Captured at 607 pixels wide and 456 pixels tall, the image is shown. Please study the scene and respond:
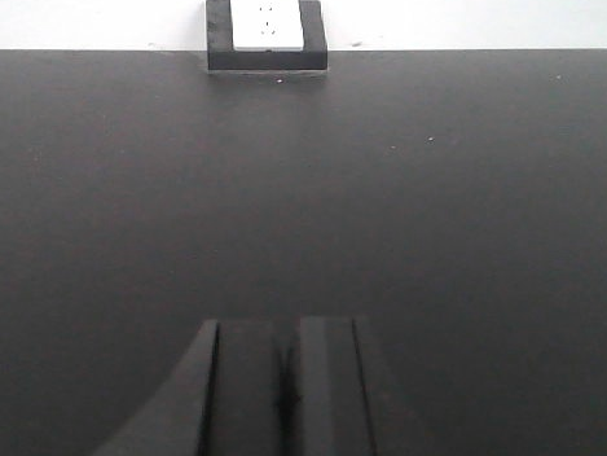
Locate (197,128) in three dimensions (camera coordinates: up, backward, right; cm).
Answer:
(9.4, -60.4, -10.1)

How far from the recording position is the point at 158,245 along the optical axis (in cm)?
42.9

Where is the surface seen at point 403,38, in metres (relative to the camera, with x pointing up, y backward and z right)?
(0.258, -0.869, 0.135)

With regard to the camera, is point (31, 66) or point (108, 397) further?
point (31, 66)

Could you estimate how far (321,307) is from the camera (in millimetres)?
382

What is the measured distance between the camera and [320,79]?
2.444 feet

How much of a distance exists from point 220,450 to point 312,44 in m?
0.728

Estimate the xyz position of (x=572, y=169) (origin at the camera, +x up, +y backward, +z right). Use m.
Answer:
(0.052, -0.569, 0.234)

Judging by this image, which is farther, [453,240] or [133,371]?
[453,240]

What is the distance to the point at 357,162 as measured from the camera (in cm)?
55.7

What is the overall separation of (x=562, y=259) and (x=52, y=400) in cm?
32.8

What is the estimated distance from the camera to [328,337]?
108 millimetres

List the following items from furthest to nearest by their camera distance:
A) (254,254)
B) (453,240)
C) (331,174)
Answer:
(331,174), (453,240), (254,254)

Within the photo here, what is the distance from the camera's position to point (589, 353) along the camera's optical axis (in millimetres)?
360

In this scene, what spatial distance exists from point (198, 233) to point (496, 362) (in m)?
0.210

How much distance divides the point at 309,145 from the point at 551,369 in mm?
306

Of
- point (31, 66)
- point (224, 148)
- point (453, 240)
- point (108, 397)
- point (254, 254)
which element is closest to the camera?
point (108, 397)

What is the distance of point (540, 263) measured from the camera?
0.435 meters

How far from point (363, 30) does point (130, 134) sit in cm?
40.1

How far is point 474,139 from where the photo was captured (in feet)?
2.016

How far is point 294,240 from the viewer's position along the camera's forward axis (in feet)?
1.455

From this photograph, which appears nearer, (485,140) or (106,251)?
(106,251)

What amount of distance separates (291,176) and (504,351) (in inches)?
9.24
